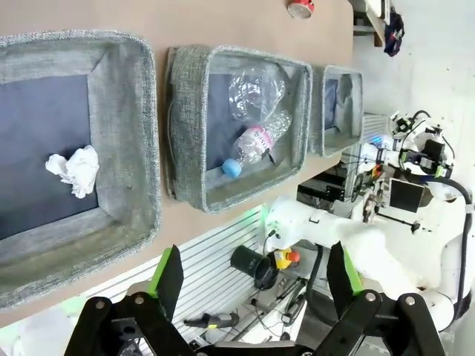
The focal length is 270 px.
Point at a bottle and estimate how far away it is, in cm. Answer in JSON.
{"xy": [254, 144], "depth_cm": 44.9}
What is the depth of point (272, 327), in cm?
102.3
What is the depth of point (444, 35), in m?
2.146
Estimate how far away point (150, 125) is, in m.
0.247
